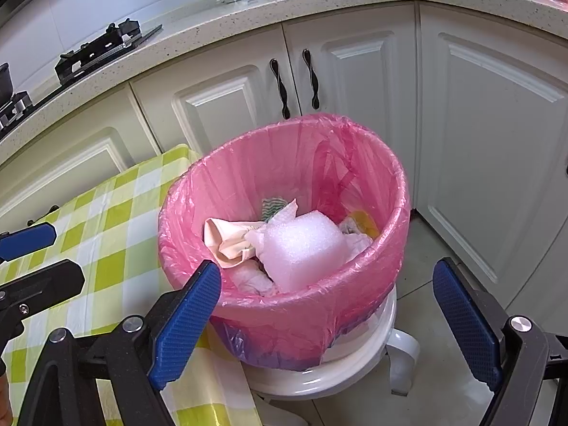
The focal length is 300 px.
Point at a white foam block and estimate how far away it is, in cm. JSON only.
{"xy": [308, 249], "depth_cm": 26.5}
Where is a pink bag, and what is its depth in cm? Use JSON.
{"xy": [337, 168], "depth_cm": 36.5}
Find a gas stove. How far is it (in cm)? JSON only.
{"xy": [108, 47], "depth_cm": 49.7}
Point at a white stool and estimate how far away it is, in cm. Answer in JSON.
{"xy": [358, 350], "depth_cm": 33.4}
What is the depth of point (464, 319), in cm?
8.0
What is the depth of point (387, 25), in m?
0.544
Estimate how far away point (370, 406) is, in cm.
60.8
